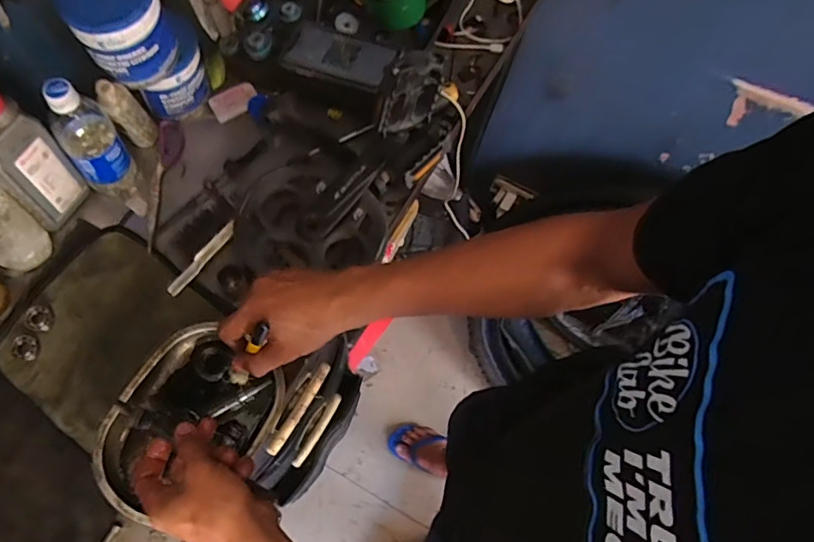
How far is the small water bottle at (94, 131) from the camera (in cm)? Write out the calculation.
Endpoints: (49, 78), (132, 196)
True span ≈ 17.2 cm
Span in pixels = √((132 - 49)² + (196 - 78)²) = 144 px
Focal length ≈ 520 px
Depth = focal length × true span / span in pixels = 520 × 17.2 / 144 = 62.1 cm
